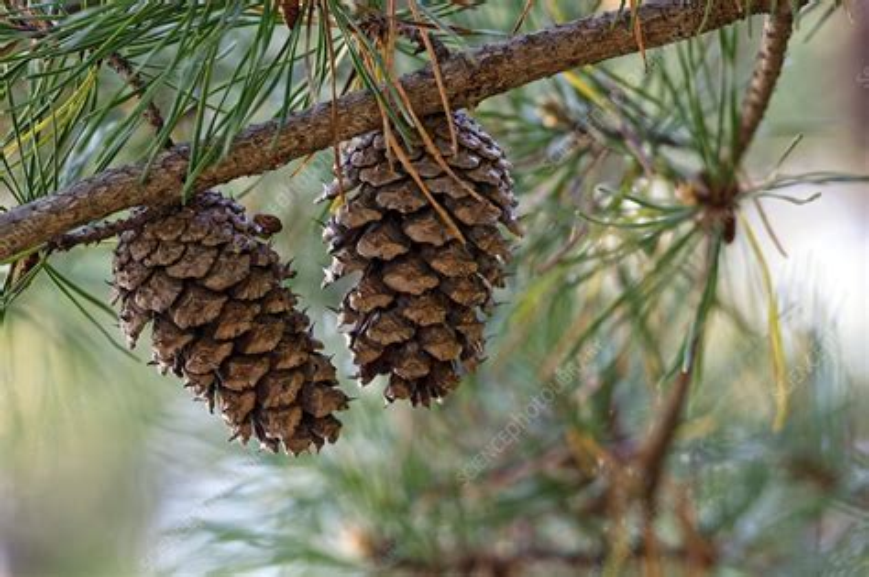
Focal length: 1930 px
> Please identify which of the pine needle @ (772, 332) and the small branch @ (103, 229) is nearest the camera.
The small branch.
> Can you estimate how far the pine needle @ (772, 332) is from the hanging pine cone @ (420, 255)?
5.8 in.
> How far do you reckon the small branch @ (103, 229) is from pixel (404, 204)?
2.7 in.
> Give me the direct distance from pixel (149, 303) to pixel (404, 277).
2.3 in.
> How far away does the hanging pine cone @ (420, 255) sit from the point where this was shot?
17.9 in.
> Depth estimate for pixel (404, 277), please.
17.8 in.
